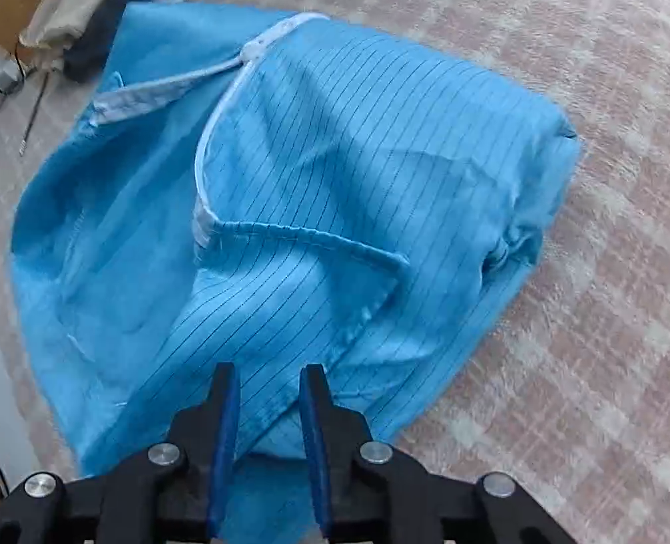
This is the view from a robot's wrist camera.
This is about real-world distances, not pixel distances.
Euclidean distance the spot at 283,520 to the spot at 401,354 ... 83 mm
range to the spot at 80,36 ... 323 mm
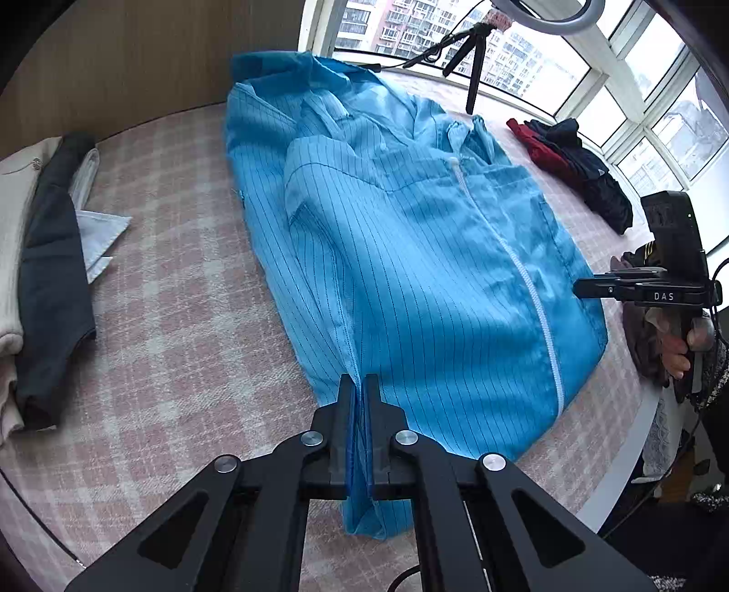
Euclidean distance the spot at 480,238 to the spot at 182,327 ... 191 mm
range to the spot at 576,442 ... 180 mm
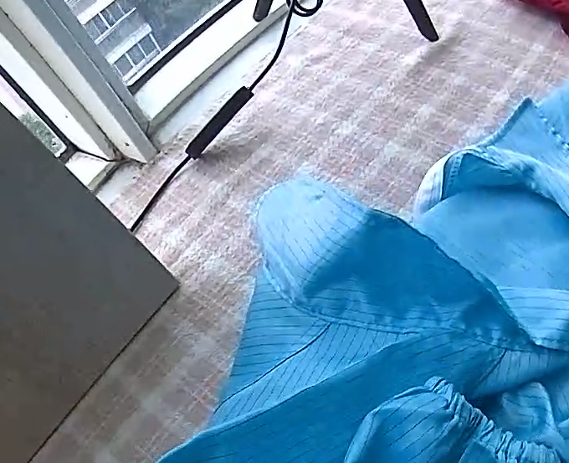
Euclidean distance the spot at 481,300 to the spot at 539,131 ... 159 mm
range to the spot at 44,206 ... 272 mm
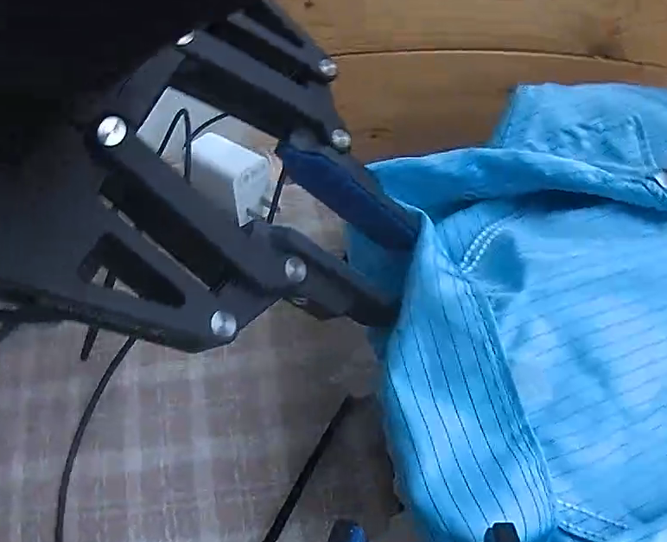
Euclidean distance the spot at 10,539 to the spot at 498,83 ... 405 mm
range to the spot at 654,47 ... 307 mm
